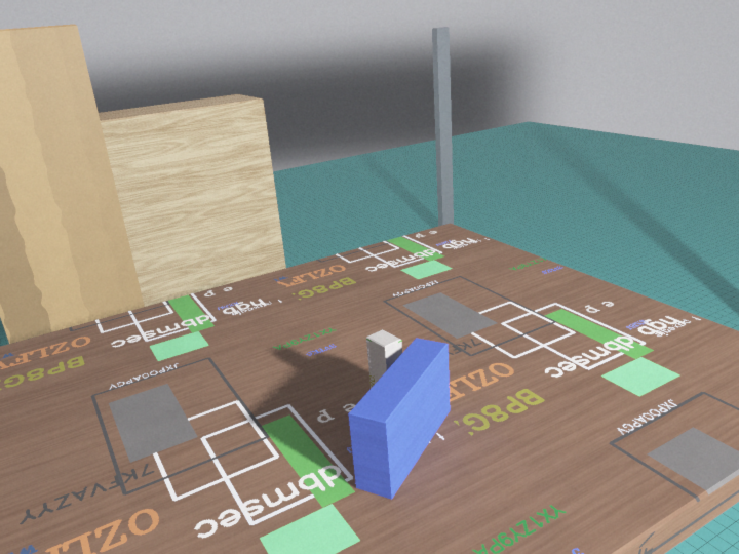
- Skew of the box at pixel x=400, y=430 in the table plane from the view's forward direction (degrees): 30
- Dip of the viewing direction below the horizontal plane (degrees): 23
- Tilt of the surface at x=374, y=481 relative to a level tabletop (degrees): 90
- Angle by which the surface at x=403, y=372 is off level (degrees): 0
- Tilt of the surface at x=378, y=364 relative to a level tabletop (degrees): 90
